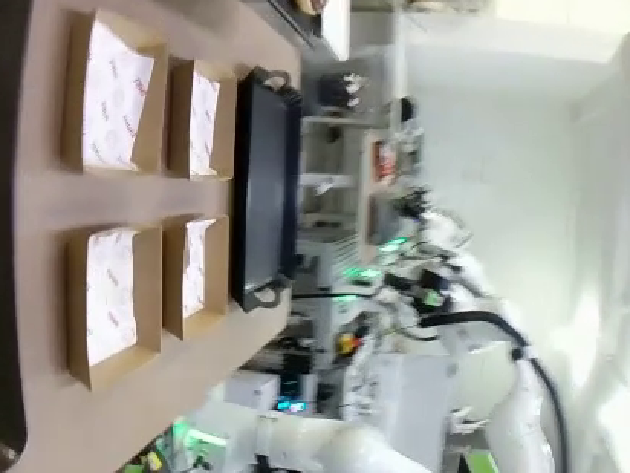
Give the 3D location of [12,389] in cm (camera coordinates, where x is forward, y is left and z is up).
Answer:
(36.8, 23.2, -11.3)

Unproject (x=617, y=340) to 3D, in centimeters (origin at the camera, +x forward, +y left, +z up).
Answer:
(391.3, -241.9, -78.2)

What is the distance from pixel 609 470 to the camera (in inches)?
137.11

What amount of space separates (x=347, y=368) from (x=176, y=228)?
88.80 inches

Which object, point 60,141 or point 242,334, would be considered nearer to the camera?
point 60,141

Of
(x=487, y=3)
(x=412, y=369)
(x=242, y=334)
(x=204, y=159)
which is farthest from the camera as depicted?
(x=487, y=3)

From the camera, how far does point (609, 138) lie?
4335mm

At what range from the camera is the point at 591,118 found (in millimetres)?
4420

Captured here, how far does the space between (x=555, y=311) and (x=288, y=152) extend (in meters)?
4.351

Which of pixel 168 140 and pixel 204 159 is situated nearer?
pixel 168 140

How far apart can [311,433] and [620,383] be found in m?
3.564

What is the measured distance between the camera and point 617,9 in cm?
400.8

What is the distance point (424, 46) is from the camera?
4.618 meters

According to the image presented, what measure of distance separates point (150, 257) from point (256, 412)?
607 millimetres

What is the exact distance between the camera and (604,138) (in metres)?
4.363

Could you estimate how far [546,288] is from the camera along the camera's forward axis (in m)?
4.716

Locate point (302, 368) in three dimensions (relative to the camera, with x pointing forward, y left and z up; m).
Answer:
(2.650, 0.062, -0.641)

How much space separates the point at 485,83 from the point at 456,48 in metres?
0.398

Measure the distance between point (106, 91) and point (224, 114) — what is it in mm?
287

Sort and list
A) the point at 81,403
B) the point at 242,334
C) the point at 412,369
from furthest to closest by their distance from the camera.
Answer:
the point at 412,369, the point at 242,334, the point at 81,403

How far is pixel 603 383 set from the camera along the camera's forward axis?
13.122 feet

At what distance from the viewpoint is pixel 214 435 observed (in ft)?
3.383

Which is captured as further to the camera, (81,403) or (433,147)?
(433,147)
